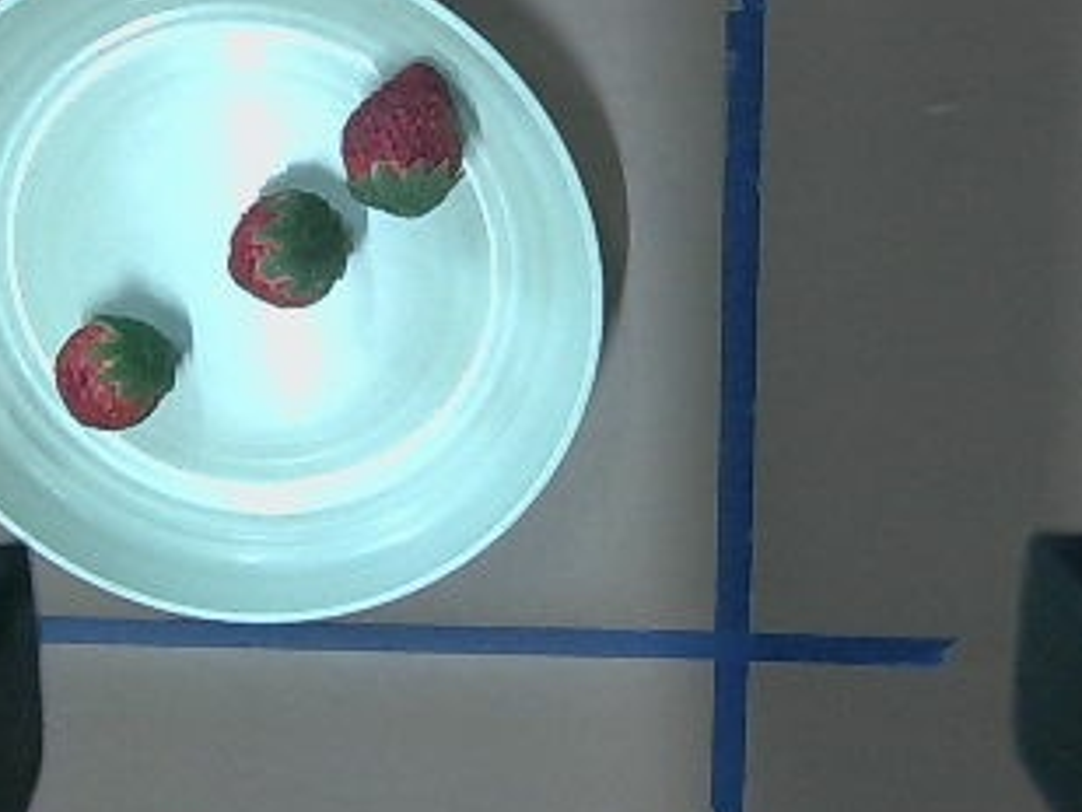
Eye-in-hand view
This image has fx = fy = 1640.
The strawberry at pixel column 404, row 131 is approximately 3.5 centimetres in width.
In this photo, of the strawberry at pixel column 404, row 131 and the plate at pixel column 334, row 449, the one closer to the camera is the strawberry.
